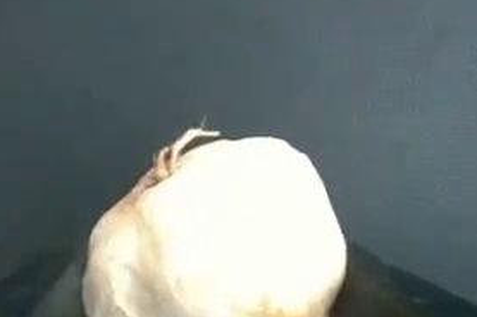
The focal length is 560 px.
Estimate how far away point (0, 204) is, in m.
0.142
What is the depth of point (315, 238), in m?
0.092
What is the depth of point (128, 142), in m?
0.138
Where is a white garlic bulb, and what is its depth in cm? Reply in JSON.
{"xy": [217, 245], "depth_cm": 8.5}
